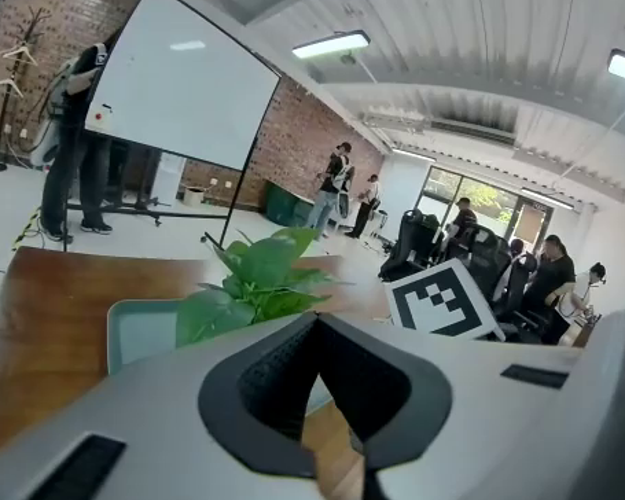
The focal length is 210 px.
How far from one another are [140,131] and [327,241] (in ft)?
10.642

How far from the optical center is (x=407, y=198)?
4.530 metres

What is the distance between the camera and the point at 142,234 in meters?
1.651

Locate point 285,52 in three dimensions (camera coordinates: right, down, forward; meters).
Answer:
(-0.498, -3.192, 2.452)

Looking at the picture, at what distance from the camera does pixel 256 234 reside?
2.855m

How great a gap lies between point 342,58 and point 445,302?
118.51 inches

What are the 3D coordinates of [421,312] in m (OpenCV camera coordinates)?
(0.079, 0.049, 0.145)

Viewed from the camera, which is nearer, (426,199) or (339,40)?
(339,40)

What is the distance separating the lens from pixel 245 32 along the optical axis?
6.299 feet

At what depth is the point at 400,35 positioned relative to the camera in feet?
4.874

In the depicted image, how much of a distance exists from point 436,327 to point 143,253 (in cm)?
198.6

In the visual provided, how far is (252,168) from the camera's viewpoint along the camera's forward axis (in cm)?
327.8

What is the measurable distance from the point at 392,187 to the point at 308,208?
7.885 ft

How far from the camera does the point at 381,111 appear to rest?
382.5cm

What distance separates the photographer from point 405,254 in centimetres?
200.3

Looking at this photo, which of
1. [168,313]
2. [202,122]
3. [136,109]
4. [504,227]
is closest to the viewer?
[168,313]

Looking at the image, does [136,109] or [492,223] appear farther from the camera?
[492,223]

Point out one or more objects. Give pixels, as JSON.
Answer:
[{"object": "plant", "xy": [257, 278]}]
